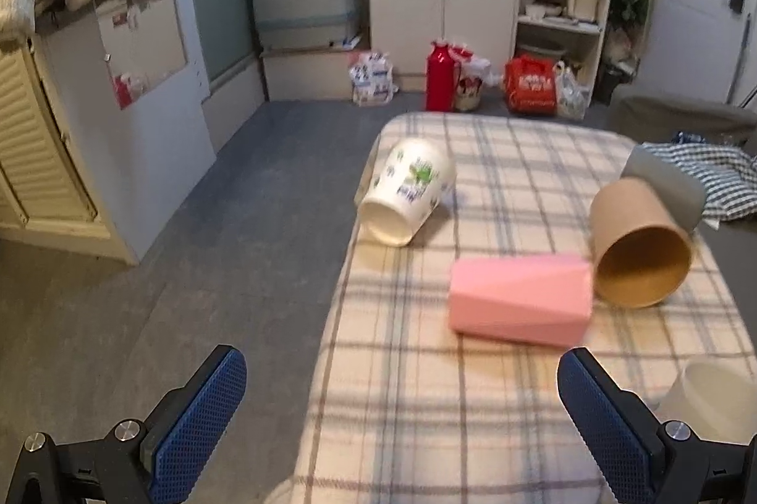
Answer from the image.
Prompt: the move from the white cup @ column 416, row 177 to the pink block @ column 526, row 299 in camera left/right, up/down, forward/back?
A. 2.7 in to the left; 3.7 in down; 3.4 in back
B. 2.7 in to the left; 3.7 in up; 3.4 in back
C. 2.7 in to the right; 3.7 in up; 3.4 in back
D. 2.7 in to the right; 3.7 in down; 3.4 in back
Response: D.

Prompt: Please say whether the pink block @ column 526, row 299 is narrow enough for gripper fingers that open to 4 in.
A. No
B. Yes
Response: B.

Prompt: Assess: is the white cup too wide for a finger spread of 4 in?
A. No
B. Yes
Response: A.

